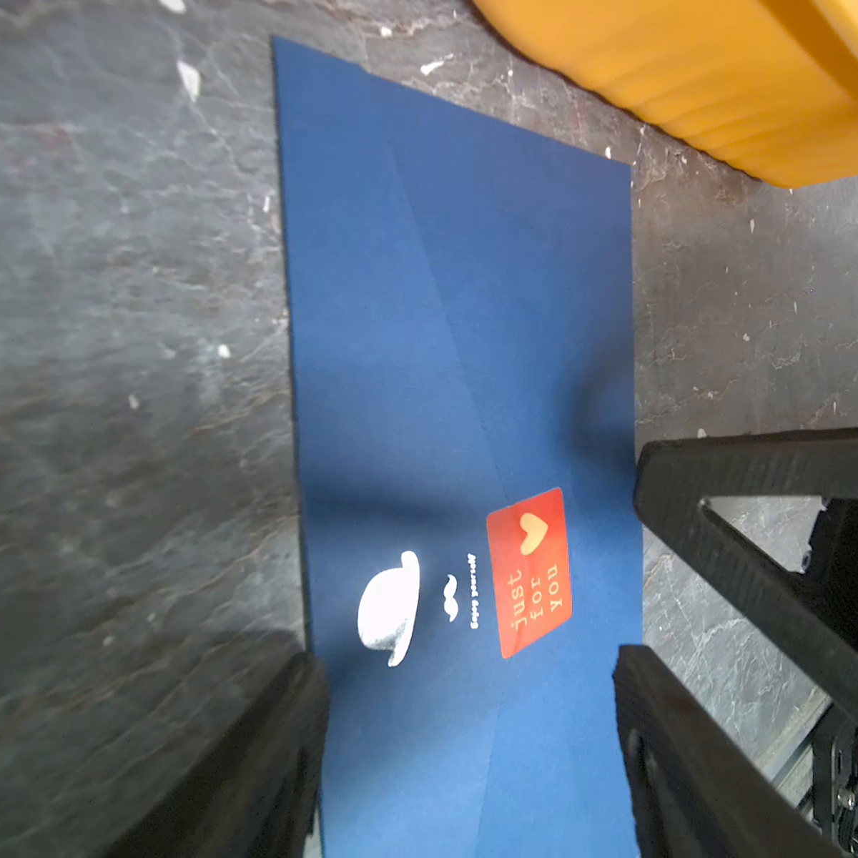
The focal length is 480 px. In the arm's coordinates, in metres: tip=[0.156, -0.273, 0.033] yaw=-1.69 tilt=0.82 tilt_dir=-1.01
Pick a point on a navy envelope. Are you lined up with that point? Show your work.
Navy envelope: at (461, 227)
Going straight down, the gripper lands at: (417, 646)
Error right in the image ≈ 0.011 m
Error up in the image ≈ 0.092 m
Image right, in the arm's axes = (cos(yaw), sin(yaw)) = (cos(-1.69), sin(-1.69)) = (-0.119, -0.993)
Image up, in the arm's axes = (-sin(yaw), cos(yaw)) = (0.993, -0.119)
Move = error right * image right + error up * image up = 0.011 * (-0.119, -0.993) + 0.092 * (0.993, -0.119) = (0.090, -0.022) m
Target = tip + move = (0.156, -0.273) + (0.090, -0.022) = (0.246, -0.295) m
Length of the move = sqrt(0.090^2 + (-0.022)^2) = 0.093 m
Lined up (within 0.02 m)? 0.093 >= 0.02, so no
